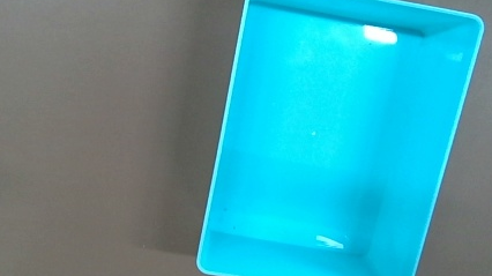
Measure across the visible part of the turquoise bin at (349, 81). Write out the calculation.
Physical span ≈ 25.3 cm
Edge pixels: (223, 122), (446, 163)
Apparent span = √((446 - 223)² + (163 - 122)²) = 227 px
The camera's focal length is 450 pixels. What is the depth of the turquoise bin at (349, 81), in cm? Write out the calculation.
Distance from the camera = focal length × physical span / apparent span = 450 × 25.3 / 227 = 50.2 cm
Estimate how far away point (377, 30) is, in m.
0.545
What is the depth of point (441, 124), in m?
0.479
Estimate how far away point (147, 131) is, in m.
0.570
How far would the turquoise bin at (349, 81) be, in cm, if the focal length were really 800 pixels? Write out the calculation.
Distance from the camera = focal length × physical span / apparent span = 800 × 25.3 / 227 = 89.2 cm
